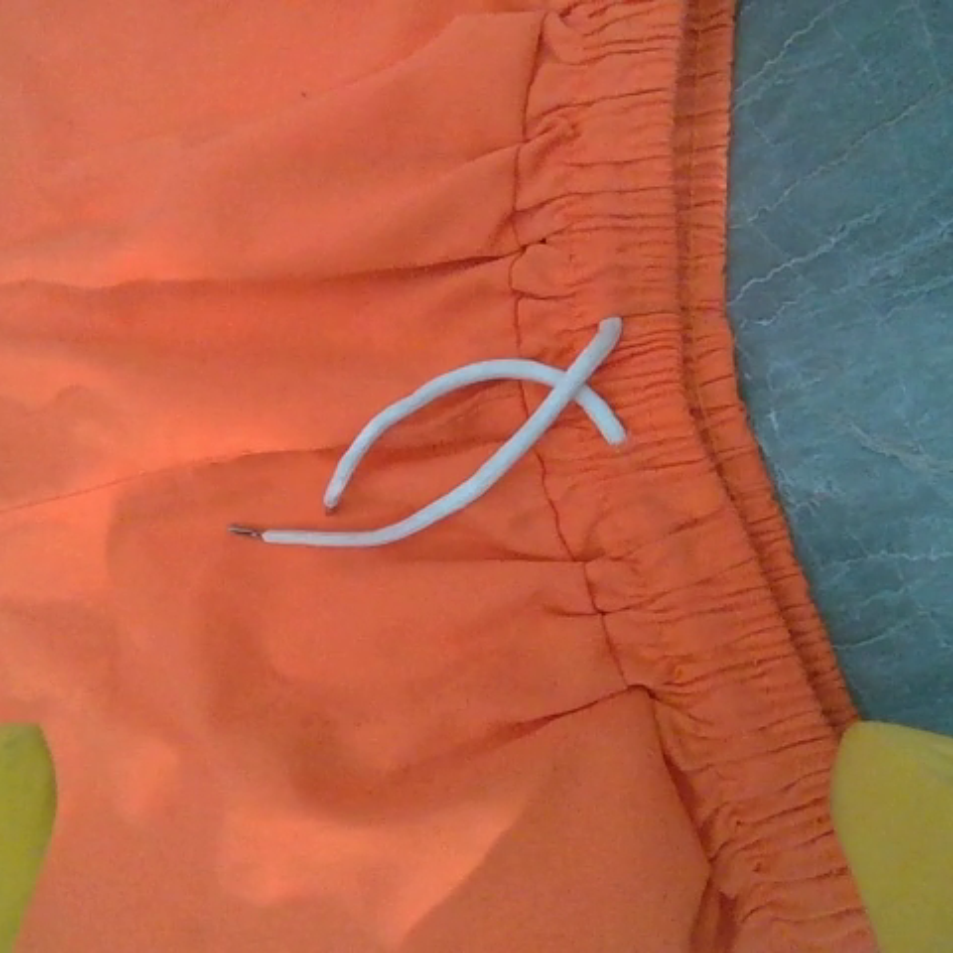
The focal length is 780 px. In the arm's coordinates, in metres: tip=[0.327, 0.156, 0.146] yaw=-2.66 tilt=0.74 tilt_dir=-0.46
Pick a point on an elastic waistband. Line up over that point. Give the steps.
Elastic waistband: pixel (672, 499)
Where the gripper would land: (661, 662)
Gap right in the picture: about 0.003 m
Gap up in the picture: about 0.041 m
Picture right, in the arm's axes = (cos(yaw), sin(yaw)) = (cos(-2.66), sin(-2.66)) = (-0.886, -0.463)
Picture up, in the arm's axes = (-sin(yaw), cos(yaw)) = (0.463, -0.886)
Move = gap right * picture right + gap up * picture up = 0.003 * (-0.886, -0.463) + 0.041 * (0.463, -0.886) = (0.016, -0.038) m
New position = tip + move = (0.327, 0.156) + (0.016, -0.038) = (0.343, 0.118) m
Distance to move = sqrt(0.016^2 + (-0.038)^2) = 0.041 m
Lined up before the move (within 0.02 m)? 0.041 >= 0.02, so no
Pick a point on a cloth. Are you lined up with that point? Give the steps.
Cloth: pixel (433, 856)
Where the gripper would land: (661, 662)
Gap right in the picture: about -0.054 m
Gap up in the picture: about -0.049 m
Picture right, in the arm's axes = (cos(yaw), sin(yaw)) = (cos(-2.66), sin(-2.66)) = (-0.886, -0.463)
Picture up, in the arm's axes = (-sin(yaw), cos(yaw)) = (0.463, -0.886)
Move = gap right * picture right + gap up * picture up = -0.054 * (-0.886, -0.463) + (-0.049) * (0.463, -0.886) = (0.025, 0.068) m
New position = tip + move = (0.327, 0.156) + (0.025, 0.068) = (0.352, 0.224) m
Distance to move = sqrt(0.025^2 + 0.068^2) = 0.072 m
Lined up (within 0.02 m)? 0.072 >= 0.02, so no
